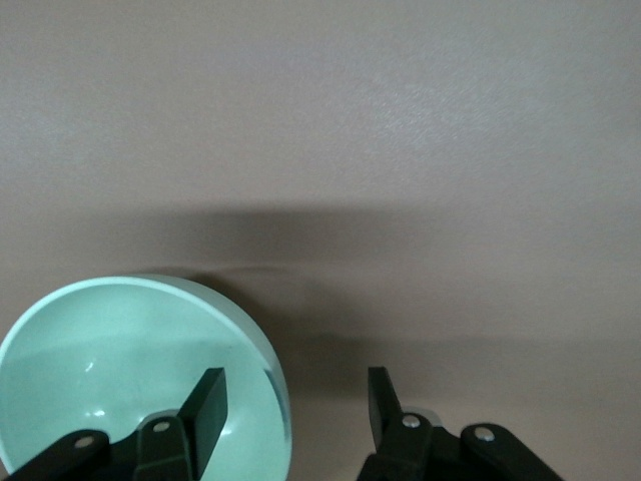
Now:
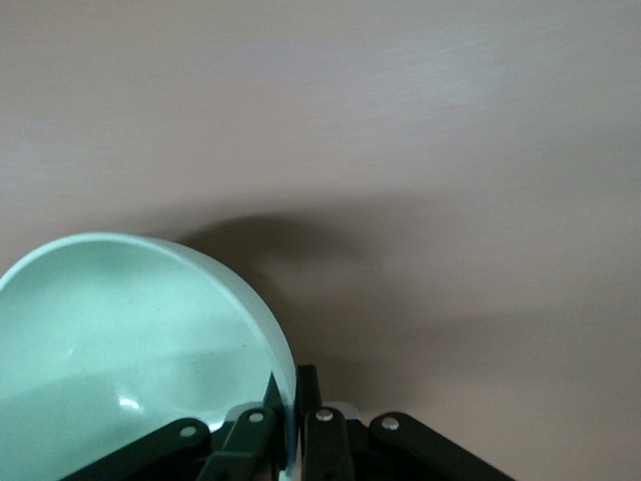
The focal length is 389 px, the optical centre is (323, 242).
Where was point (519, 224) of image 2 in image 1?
[361, 258]
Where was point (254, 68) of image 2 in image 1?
[157, 94]
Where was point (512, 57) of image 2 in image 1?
[366, 118]
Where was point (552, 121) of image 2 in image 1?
[395, 176]
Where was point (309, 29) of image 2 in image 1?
[205, 69]
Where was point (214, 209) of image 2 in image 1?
[111, 206]
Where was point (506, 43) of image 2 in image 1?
[362, 106]
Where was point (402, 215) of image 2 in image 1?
[265, 235]
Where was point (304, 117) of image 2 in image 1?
[193, 141]
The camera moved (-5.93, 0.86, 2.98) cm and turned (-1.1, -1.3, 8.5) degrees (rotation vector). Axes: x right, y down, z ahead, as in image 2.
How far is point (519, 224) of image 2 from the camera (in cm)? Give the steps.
In image 1: (361, 258)
Lens distortion: small
With the camera's turn undone = (361, 258) rotated by (1.1, 1.3, -8.5) degrees = (371, 244)
Shift in x = 371 − 519 = -148 px
Pixels from centre = 371 − 323 = 48 px
Depth = (focal length × move right − pixels from centre × move ahead) / shift = (389 × (-5.93) − 48 × 2.98) / (-148) = (-2306.77 − 143.04) / (-148) = -2449.81 / (-148) = 16.6 cm
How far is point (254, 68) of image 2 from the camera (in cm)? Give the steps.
In image 1: (157, 94)
Lens distortion: small
With the camera's turn undone = (157, 94) rotated by (1.1, 1.3, -8.5) degrees = (146, 112)
Shift in x = 146 − 254 = -108 px
Pixels from centre = 146 − 323 = -177 px
Depth = (focal length × move right − pixels from centre × move ahead) / shift = (389 × (-5.93) − (-177) × 2.98) / (-108) = (-2306.77 − (-527.46)) / (-108) = -1779.31 / (-108) = 16.5 cm
